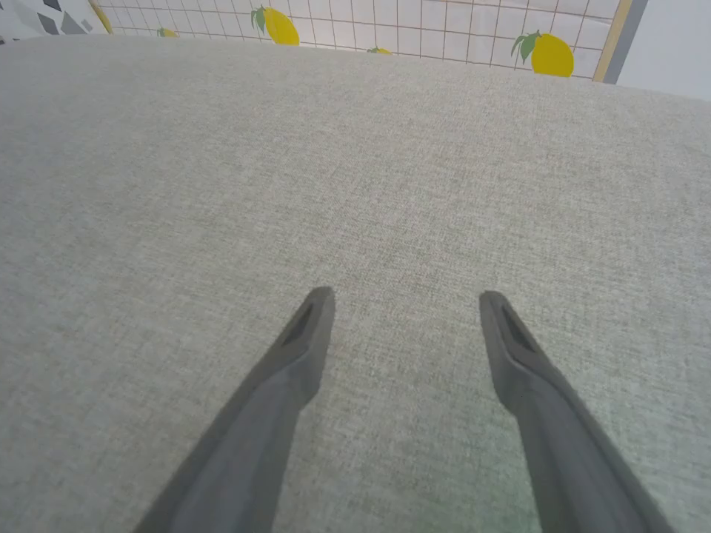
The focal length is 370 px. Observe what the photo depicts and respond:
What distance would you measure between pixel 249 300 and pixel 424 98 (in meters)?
0.178

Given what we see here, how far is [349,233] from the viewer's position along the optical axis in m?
0.157

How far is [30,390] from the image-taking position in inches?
5.12

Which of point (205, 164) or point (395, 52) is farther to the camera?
point (395, 52)

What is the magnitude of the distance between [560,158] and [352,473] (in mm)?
176

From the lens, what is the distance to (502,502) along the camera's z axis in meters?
0.092

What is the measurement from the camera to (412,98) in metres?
0.237

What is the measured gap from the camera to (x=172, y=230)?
0.169 metres

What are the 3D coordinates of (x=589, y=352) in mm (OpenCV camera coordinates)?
(77, 28, 112)

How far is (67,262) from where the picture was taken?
6.44 inches

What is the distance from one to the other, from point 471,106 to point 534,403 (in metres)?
0.207

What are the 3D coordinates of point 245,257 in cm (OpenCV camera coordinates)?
(-4.4, -0.3, 15.4)

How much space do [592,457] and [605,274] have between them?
9.7 centimetres

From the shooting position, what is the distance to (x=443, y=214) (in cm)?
16.0

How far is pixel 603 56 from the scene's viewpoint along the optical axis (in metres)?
0.607

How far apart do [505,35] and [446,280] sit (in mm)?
724

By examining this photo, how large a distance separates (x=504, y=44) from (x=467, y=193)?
26.59 inches

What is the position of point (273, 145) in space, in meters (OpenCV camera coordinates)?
(-0.044, -0.067, 0.207)

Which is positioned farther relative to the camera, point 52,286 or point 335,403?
point 52,286

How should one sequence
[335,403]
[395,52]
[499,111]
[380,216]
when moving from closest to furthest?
[335,403], [380,216], [499,111], [395,52]

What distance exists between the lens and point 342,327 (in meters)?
0.129

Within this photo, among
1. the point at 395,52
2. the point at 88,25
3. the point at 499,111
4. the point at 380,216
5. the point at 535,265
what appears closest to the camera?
the point at 535,265

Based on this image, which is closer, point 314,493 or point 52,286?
point 314,493
